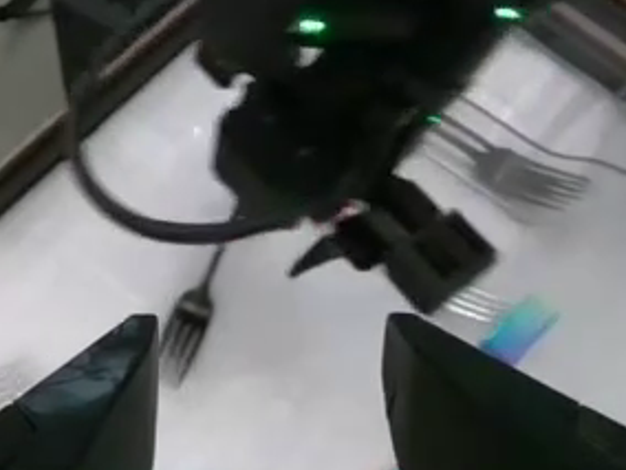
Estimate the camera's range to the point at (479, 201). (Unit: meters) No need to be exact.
0.54 meters

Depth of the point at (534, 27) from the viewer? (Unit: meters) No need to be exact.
0.61 meters

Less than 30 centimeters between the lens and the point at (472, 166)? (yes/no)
no

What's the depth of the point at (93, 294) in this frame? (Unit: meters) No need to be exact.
0.45 meters

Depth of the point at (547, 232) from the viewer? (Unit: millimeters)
546 millimeters

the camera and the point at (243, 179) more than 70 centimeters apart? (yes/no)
no

